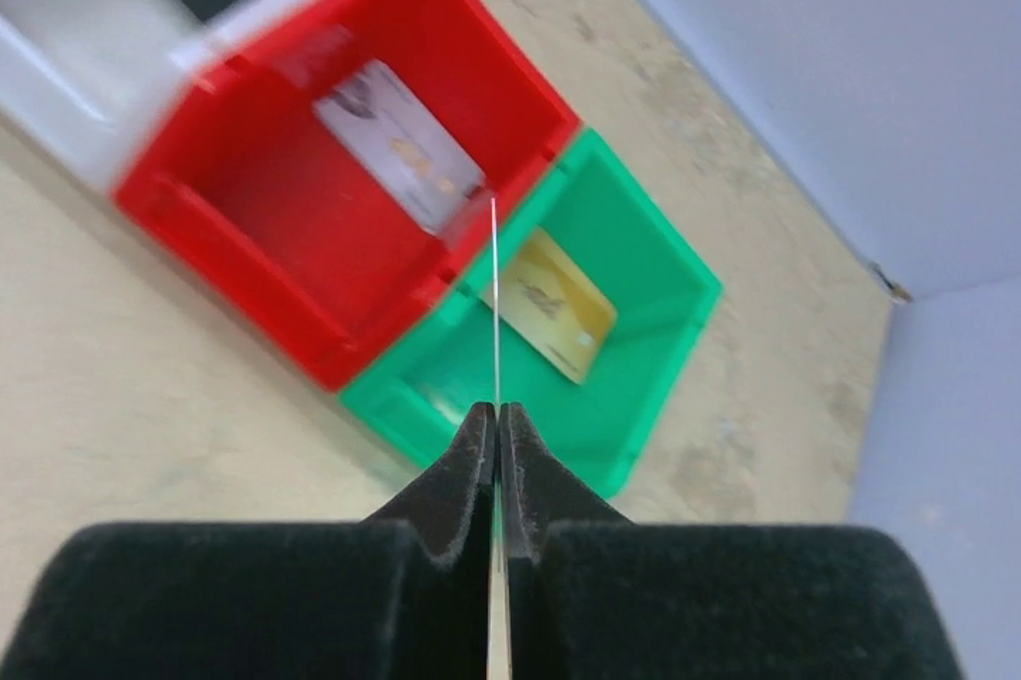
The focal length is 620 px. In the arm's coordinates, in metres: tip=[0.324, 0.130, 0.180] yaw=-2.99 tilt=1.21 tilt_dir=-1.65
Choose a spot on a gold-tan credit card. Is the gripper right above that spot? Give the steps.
Gold-tan credit card: at (556, 308)
Where the gripper would land: (315, 460)
Gap right in the picture ≈ 0.134 m
Gap up in the picture ≈ 0.094 m
Picture right, in the arm's axes = (cos(yaw), sin(yaw)) = (cos(-2.99), sin(-2.99)) = (-0.989, -0.151)
Picture up, in the arm's axes = (-sin(yaw), cos(yaw)) = (0.151, -0.989)
Move = gap right * picture right + gap up * picture up = 0.134 * (-0.989, -0.151) + 0.094 * (0.151, -0.989) = (-0.118, -0.113) m
New position = tip + move = (0.324, 0.130) + (-0.118, -0.113) = (0.206, 0.017) m
Length of the move = sqrt((-0.118)^2 + (-0.113)^2) = 0.163 m
Lined up (within 0.02 m)? 0.163 >= 0.02, so no
